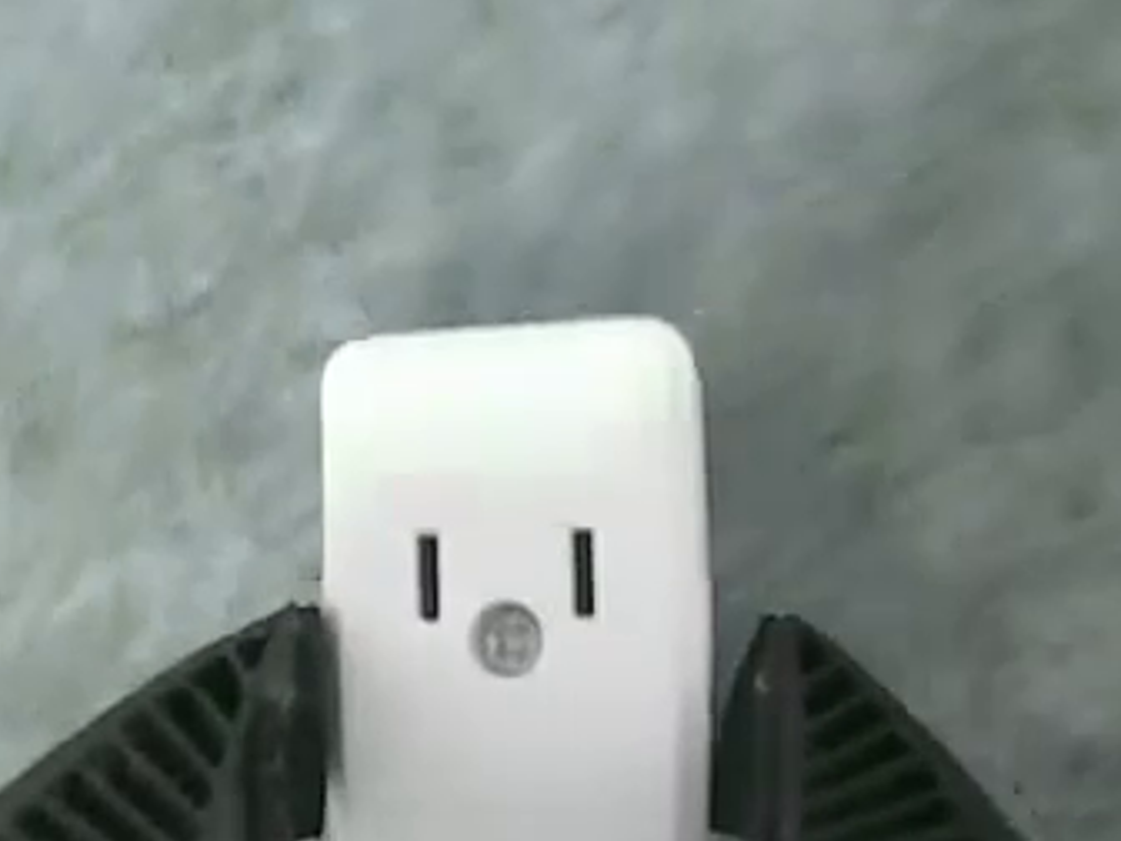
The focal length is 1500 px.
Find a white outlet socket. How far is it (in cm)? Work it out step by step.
Location: (512, 488)
Endpoints: (338, 697), (708, 697)
Size in pixels = 708 - 338 = 370 px
Actual size ≈ 2.9 cm
Distance = focal length · actual size / size in pixels = 1500 · 2.9 / 370 = 11.8 cm
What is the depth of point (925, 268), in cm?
13.2
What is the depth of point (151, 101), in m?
0.152
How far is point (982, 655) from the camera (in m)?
0.127
